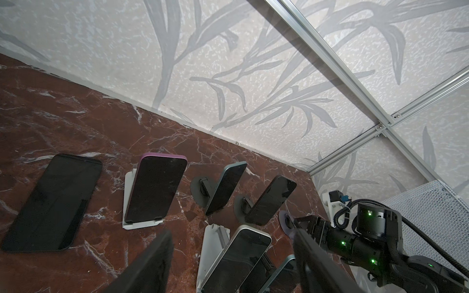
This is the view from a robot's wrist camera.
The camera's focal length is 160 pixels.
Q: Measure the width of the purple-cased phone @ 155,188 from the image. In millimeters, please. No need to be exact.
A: 73 mm
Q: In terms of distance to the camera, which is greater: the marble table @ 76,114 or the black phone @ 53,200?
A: the marble table
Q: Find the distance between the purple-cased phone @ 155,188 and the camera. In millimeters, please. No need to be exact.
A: 275 mm
